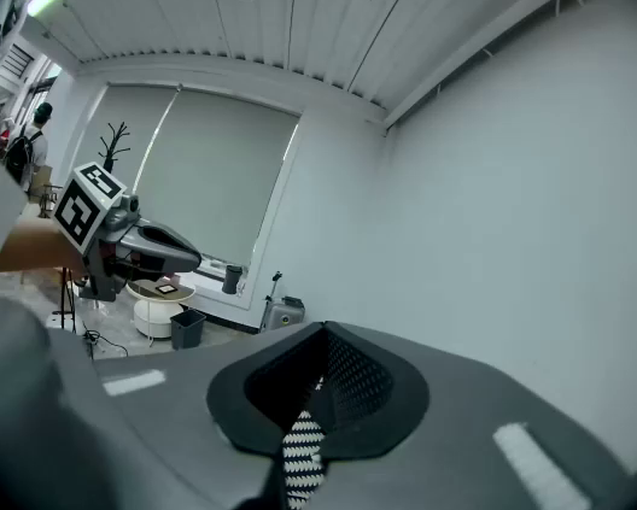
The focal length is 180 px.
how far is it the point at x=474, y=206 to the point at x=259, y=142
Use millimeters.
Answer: roughly 2232 millimeters
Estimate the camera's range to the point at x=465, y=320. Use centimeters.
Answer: roughly 69.7 centimeters
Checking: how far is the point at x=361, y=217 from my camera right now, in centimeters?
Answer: roughly 201.8 centimeters
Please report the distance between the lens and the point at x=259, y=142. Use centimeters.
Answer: roughly 191.4 centimeters
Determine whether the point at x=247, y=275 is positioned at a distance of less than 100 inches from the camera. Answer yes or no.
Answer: yes
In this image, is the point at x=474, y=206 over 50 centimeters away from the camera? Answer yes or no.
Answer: yes
